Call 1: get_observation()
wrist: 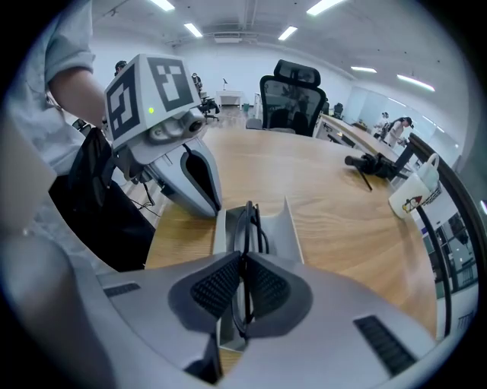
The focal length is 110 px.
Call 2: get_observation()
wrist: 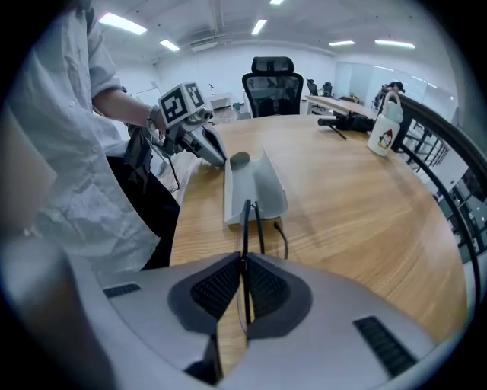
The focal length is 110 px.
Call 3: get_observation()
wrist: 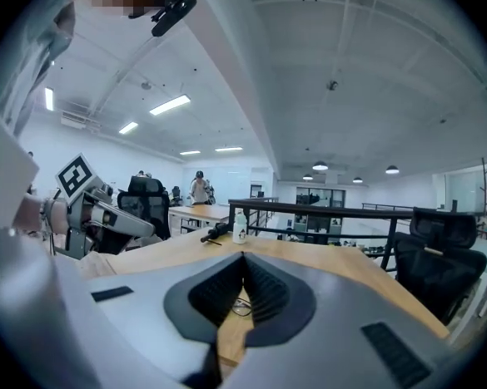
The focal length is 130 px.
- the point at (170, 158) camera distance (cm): 585.2
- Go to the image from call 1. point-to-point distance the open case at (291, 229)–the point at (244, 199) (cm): 9.4
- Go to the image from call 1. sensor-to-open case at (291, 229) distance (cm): 16.8
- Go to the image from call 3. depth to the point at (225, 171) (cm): 589.5
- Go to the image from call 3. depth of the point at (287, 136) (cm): 404.8
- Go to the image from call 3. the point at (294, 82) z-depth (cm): 193.2
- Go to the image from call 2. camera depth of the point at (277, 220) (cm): 17.6
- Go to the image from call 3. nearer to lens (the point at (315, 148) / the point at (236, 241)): point at (236, 241)
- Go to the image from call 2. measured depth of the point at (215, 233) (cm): 17.5
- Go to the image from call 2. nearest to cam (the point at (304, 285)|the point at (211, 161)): point at (304, 285)
